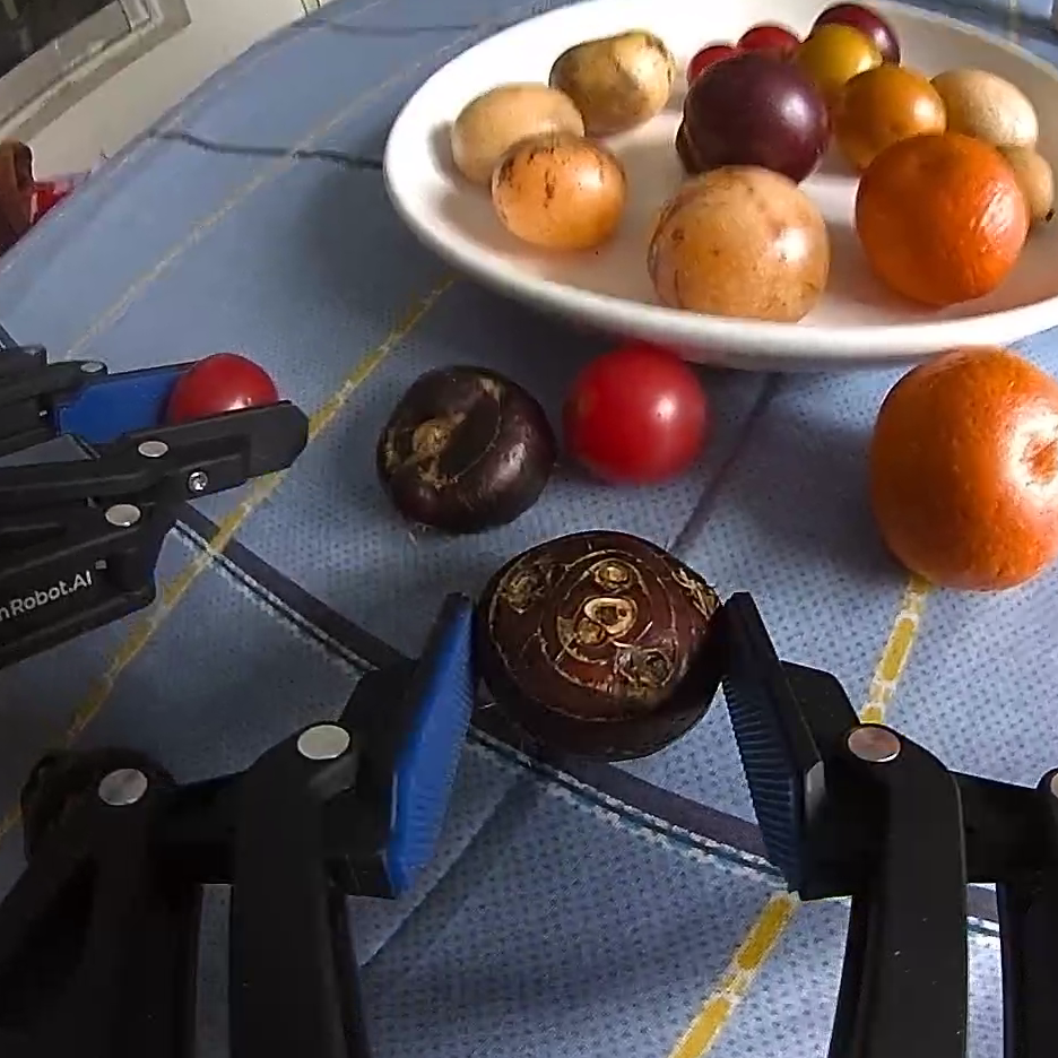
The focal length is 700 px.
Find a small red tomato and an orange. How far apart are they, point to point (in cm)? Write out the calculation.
Small red tomato: at (632, 423), depth ≈ 13.8 cm
Orange: at (978, 458), depth ≈ 10.7 cm
Gap across the image ≈ 5.8 cm
Depth gap = 13.8 - 10.7 = 3.1 cm
Distance = sqrt(gap across the image^2 + depth gap^2) = sqrt(5.8^2 + 3.1^2) = 6.6 cm
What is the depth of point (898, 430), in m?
0.12
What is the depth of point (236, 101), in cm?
37.2
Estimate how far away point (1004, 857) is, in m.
0.06
